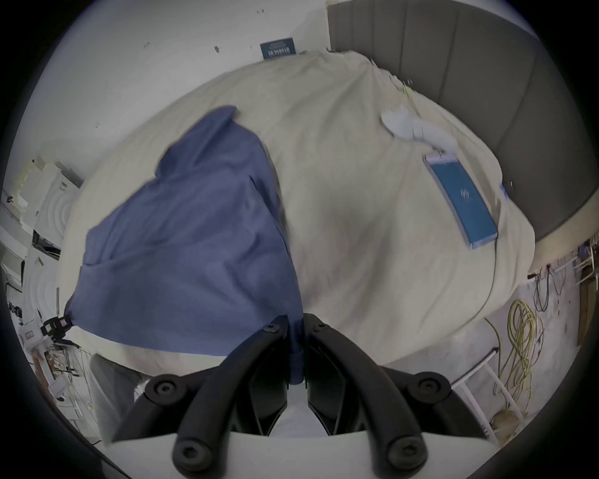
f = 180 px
Which is nearer in depth, point x=231, y=186 or point x=442, y=298?
A: point x=442, y=298
B: point x=231, y=186
Answer: A: point x=442, y=298
Which sits further from the lens, point x=345, y=294 or point x=348, y=119?
A: point x=345, y=294
B: point x=348, y=119
Answer: B: point x=348, y=119
If I'm looking through this camera, how far away is point x=213, y=361?
A: 8.4cm
B: 16.6cm
Answer: B: 16.6cm
Camera distance of point x=271, y=192?
A: 21.3cm
B: 207.1cm
C: 45.4cm
D: 96.9cm
Answer: A: 21.3cm
Give the depth of point x=220, y=216 relative to the camera.
A: 15.5cm
B: 22.3cm
Answer: B: 22.3cm
Taking depth into account, what's the distance between point x=442, y=298 and point x=271, y=192?
A: 23.3cm
B: 10.6cm
Answer: A: 23.3cm
What is the direct line distance between point x=345, y=294 and point x=231, y=186?
A: 10.5cm
B: 19.9cm
C: 2.9cm
D: 5.5cm
Answer: B: 19.9cm
